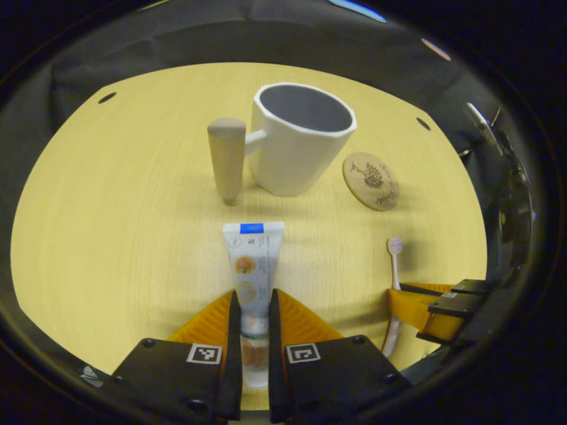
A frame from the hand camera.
Q: From the camera, how far is the pale wooden desktop at 124,224? If something is missing from the image, reply "missing".
A: Measured from the camera, the pale wooden desktop at 124,224 is 16.2 cm away.
Q: In this image, is the white cup over 30 cm away from the camera? True or false? If something is missing from the image, reply "missing".
A: False.
Q: The wooden peg handle — depth? If something is missing from the image, reply "missing".
A: Looking through the camera, the wooden peg handle is about 10.8 cm away.
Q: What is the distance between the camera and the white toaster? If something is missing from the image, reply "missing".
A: missing
